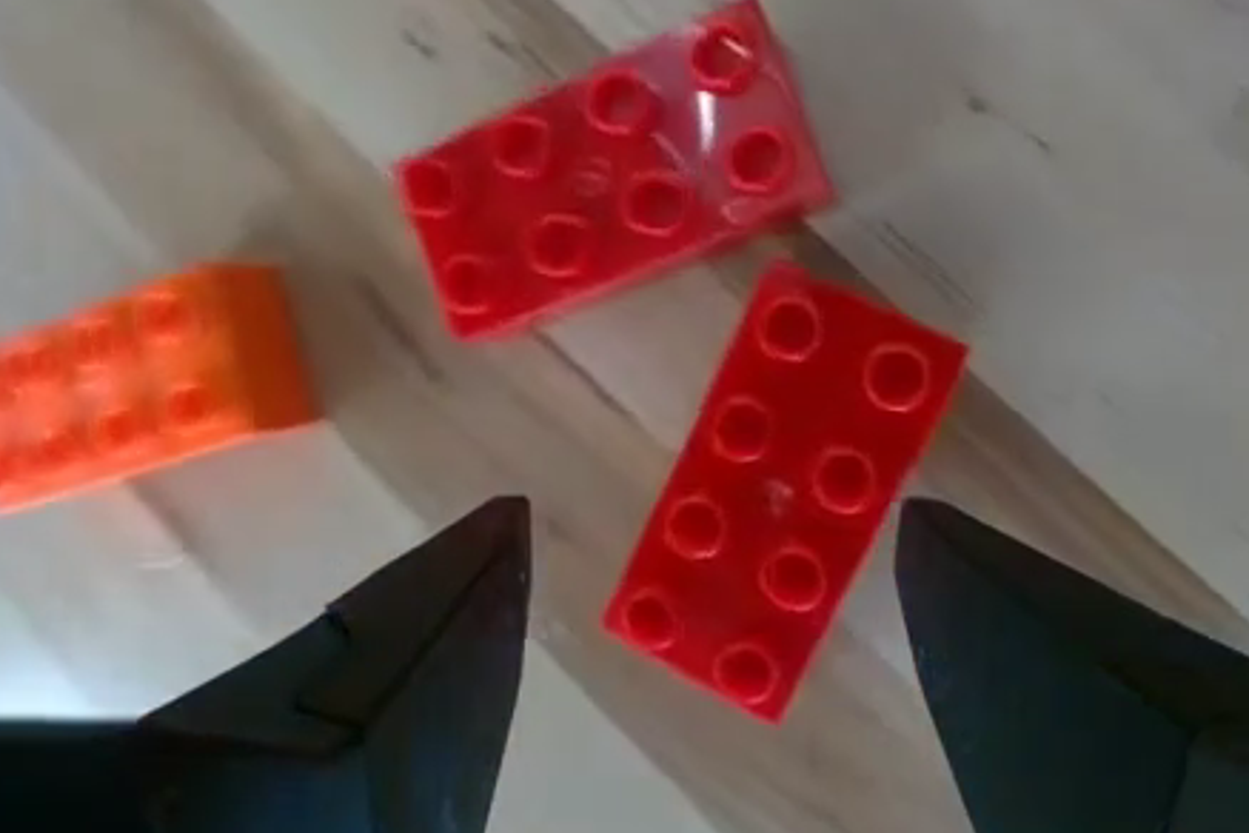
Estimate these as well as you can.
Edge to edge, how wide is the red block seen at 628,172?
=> about 3.1 cm
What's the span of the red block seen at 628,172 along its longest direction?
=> about 6.2 cm
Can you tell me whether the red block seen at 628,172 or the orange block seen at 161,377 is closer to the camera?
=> the red block
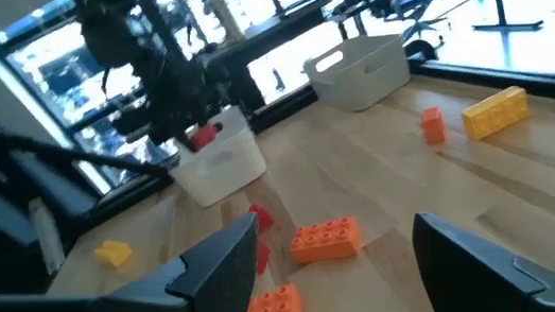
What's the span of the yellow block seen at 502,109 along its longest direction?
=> about 7.0 cm
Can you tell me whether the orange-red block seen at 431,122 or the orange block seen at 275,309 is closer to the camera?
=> the orange block
